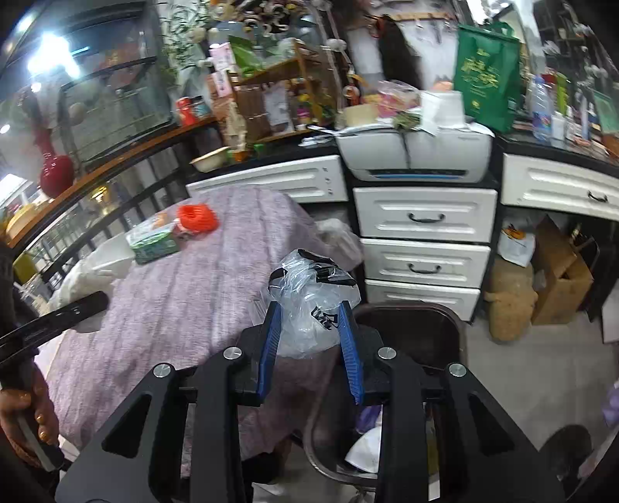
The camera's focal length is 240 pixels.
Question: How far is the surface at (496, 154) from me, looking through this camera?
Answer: Roughly 0.462 metres.

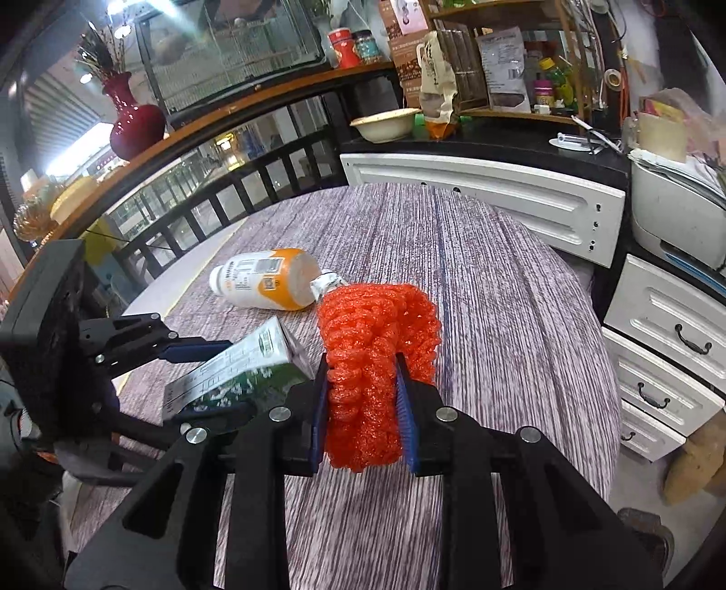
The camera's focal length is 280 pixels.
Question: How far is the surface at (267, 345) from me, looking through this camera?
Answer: Roughly 0.162 metres.

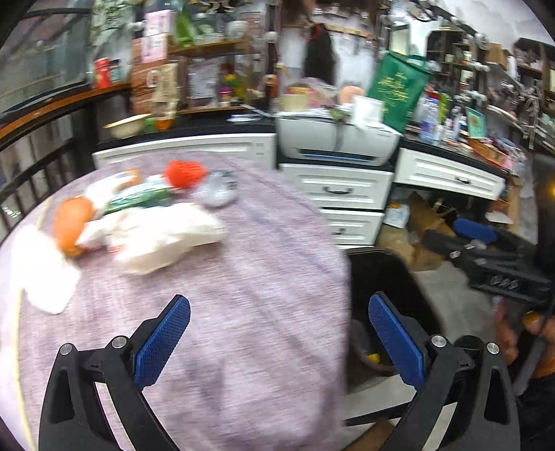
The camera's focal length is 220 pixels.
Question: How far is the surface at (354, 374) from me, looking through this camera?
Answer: Roughly 0.317 metres.

